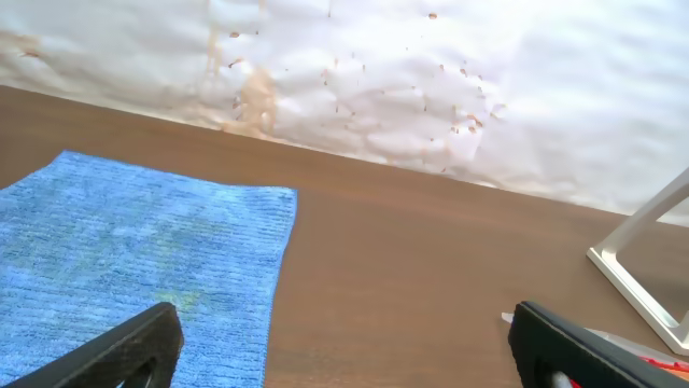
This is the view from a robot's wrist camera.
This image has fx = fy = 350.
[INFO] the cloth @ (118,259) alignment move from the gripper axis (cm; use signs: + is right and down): [-20.7, 11.6]
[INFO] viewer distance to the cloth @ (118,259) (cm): 31.1
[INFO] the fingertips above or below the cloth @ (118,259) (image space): below
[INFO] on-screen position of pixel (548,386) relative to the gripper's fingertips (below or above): below
